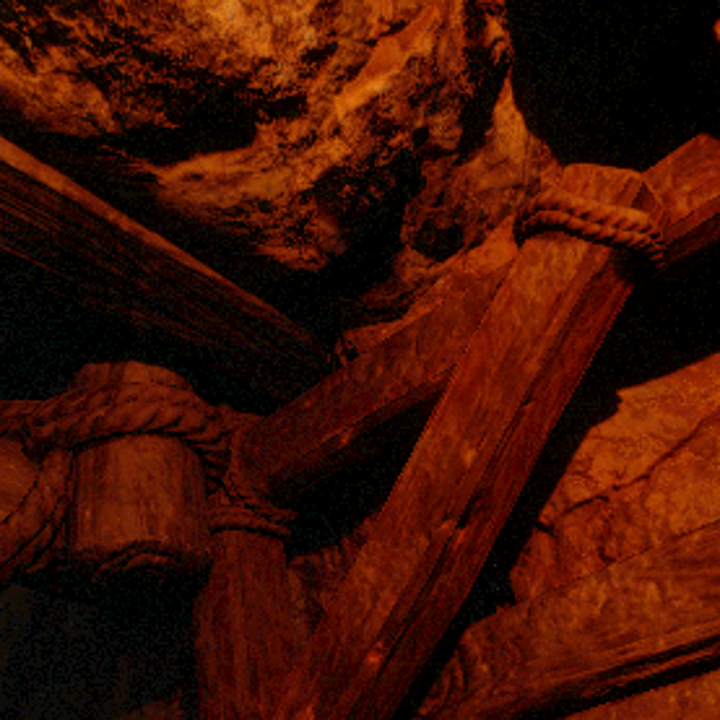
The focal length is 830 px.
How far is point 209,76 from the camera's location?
1763mm

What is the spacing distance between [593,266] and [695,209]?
0.83ft

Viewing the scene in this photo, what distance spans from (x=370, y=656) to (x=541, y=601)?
41cm

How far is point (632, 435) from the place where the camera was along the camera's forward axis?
202cm

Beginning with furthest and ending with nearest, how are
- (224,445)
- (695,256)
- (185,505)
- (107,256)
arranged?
(224,445)
(185,505)
(107,256)
(695,256)

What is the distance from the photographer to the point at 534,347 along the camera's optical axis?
156 centimetres

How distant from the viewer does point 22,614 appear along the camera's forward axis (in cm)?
360

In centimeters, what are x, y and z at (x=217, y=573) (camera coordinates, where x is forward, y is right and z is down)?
(217, -38, 58)

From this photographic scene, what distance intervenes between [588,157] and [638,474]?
79 centimetres

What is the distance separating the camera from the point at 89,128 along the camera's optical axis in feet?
5.59

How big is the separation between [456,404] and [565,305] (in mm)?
276

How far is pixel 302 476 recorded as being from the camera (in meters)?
2.19

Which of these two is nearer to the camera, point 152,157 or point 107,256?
point 152,157

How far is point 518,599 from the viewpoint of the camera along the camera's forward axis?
2.02 metres

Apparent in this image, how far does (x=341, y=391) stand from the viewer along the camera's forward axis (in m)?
2.14

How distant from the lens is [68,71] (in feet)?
5.41

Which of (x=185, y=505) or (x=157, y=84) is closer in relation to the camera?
(x=157, y=84)

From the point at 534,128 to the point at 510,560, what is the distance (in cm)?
106

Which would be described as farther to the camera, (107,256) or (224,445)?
(224,445)

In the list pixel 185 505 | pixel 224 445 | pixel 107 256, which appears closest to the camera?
pixel 107 256

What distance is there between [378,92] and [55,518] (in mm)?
1213

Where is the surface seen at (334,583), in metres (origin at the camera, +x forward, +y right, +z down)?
(2.54, -0.08, 0.71)

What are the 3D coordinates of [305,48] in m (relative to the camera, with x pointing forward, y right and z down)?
(1.80, -0.10, -0.58)
